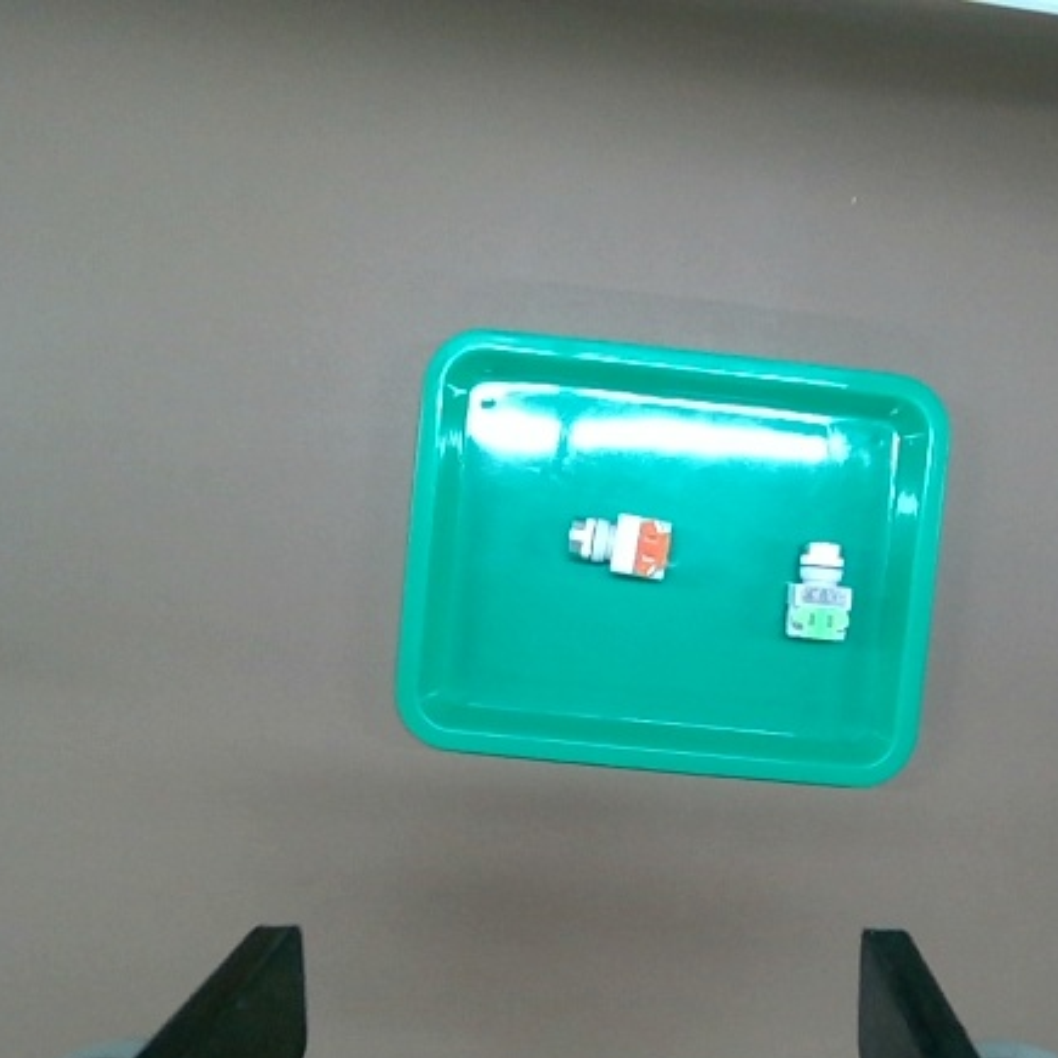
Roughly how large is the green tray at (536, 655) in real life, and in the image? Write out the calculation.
True size ≈ 33.2 cm
Edge pixels: (411, 535), (932, 584)
Size in the image = √((932 - 411)² + (584 - 535)²) = 523 px
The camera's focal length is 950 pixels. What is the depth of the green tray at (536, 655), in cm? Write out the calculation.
Depth = focal length · true size / size in the image = 950 · 33.2 / 523 = 60.3 cm
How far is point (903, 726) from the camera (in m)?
0.606
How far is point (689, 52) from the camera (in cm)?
61.0
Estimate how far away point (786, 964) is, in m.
0.636
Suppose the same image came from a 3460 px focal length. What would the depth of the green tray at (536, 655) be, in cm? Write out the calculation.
Depth = focal length · true size / size in the image = 3460 · 33.2 / 523 = 219.6 cm
